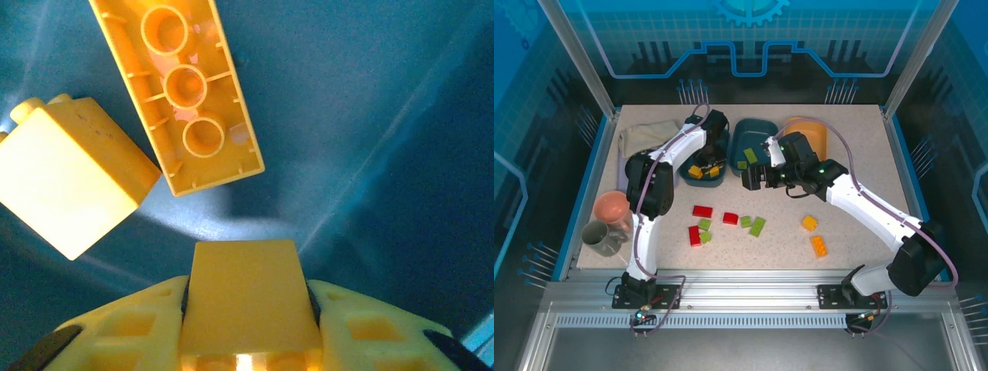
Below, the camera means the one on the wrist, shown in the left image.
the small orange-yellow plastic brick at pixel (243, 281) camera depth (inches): 3.3
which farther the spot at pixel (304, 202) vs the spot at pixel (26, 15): spot at pixel (304, 202)
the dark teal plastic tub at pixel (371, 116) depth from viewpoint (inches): 4.5
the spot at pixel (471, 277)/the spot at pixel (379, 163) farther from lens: spot at pixel (379, 163)
